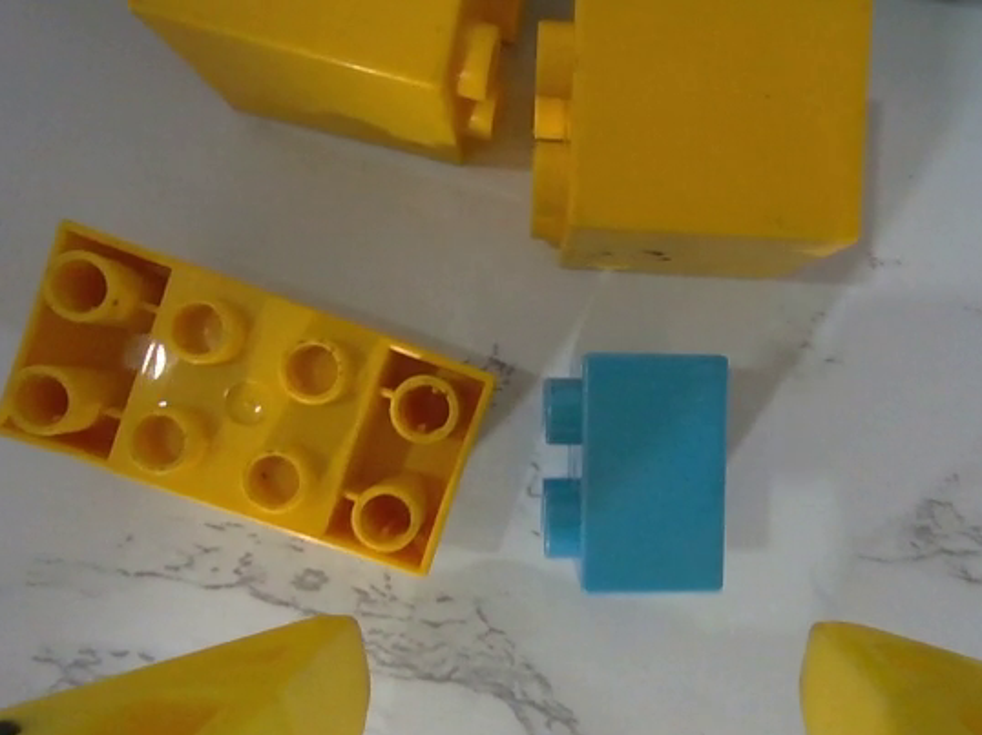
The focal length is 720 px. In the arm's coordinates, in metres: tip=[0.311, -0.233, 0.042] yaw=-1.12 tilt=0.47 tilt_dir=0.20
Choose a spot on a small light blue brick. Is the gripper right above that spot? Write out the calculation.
Small light blue brick: at (636, 471)
Where the gripper would land: (564, 594)
Offset right in the picture ≈ 0.006 m
Offset up in the picture ≈ 0.025 m
Picture right, in the arm's axes = (cos(yaw), sin(yaw)) = (cos(-1.12), sin(-1.12)) = (0.436, -0.900)
Picture up, in the arm's axes = (-sin(yaw), cos(yaw)) = (0.900, 0.436)
Move = offset right × picture right + offset up × picture up = 0.006 × (0.436, -0.900) + 0.025 × (0.900, 0.436) = (0.025, 0.005) m
Target = tip + move = (0.311, -0.233) + (0.025, 0.005) = (0.336, -0.228) m
Distance to move = √(0.025² + 0.005²) = 0.025 m
Lined up (within 0.02 m)? 0.025 ≥ 0.02, so no
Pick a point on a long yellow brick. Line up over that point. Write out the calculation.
Long yellow brick: at (243, 424)
Where the gripper would land: (564, 594)
Offset right in the picture ≈ -0.047 m
Offset up in the picture ≈ 0.031 m
Picture right, in the arm's axes = (cos(yaw), sin(yaw)) = (cos(-1.12), sin(-1.12)) = (0.436, -0.900)
Picture up, in the arm's axes = (-sin(yaw), cos(yaw)) = (0.900, 0.436)
Move = offset right × picture right + offset up × picture up = -0.047 × (0.436, -0.900) + 0.031 × (0.900, 0.436) = (0.007, 0.056) m
Target = tip + move = (0.311, -0.233) + (0.007, 0.056) = (0.318, -0.177) m
Distance to move = √(0.007² + 0.056²) = 0.056 m
Lined up before moving (within 0.02 m)? 0.056 ≥ 0.02, so no
